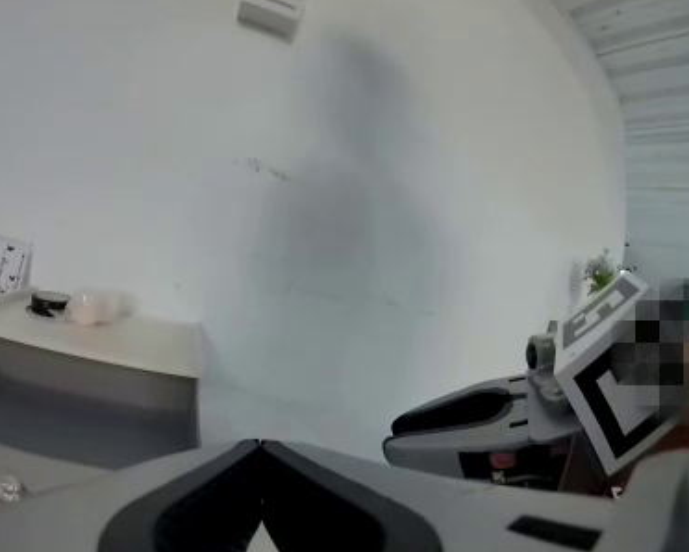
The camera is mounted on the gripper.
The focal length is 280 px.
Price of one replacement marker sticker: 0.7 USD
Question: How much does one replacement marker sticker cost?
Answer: One replacement marker sticker costs 0.7 USD.

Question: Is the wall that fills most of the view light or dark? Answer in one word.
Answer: Light

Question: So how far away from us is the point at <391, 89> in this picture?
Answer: 18.3 inches

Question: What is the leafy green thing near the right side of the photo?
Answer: It looks like a small plant.

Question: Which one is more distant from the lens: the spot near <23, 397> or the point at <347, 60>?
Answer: the point at <347, 60>

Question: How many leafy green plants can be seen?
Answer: There is one leafy green plant in view.

